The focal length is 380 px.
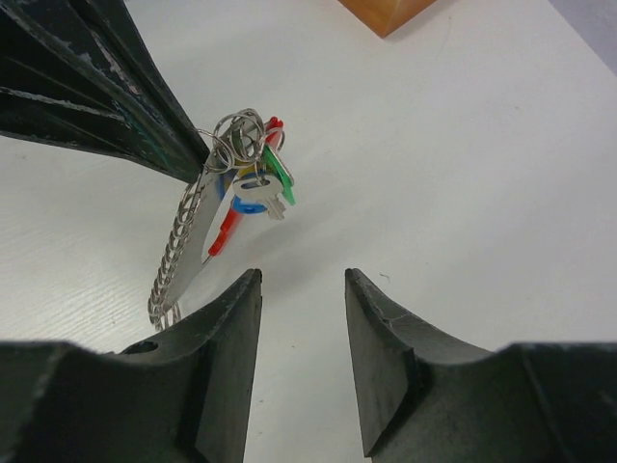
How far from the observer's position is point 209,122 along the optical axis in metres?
0.332

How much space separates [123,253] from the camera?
0.934 ft

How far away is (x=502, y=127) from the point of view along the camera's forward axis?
0.387 meters

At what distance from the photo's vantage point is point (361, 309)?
0.105 metres

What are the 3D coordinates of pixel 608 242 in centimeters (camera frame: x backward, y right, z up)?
(-36.2, 29.2, -1.0)

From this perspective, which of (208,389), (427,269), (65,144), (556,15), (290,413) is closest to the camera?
(208,389)

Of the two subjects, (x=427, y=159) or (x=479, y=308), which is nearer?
(x=479, y=308)

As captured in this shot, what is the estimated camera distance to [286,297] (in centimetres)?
29.4

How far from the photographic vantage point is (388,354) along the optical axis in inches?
2.86

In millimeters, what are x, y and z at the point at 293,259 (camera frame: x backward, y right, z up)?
(-305, -12, -22)

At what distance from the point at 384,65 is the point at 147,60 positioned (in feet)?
1.036

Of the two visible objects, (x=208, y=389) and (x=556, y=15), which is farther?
(x=556, y=15)

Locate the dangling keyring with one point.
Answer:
[236,135]

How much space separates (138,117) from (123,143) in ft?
0.070

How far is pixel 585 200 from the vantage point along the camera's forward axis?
37.4 cm

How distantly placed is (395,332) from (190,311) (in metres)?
0.225

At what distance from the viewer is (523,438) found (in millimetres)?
35

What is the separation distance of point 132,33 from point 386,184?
0.840 ft
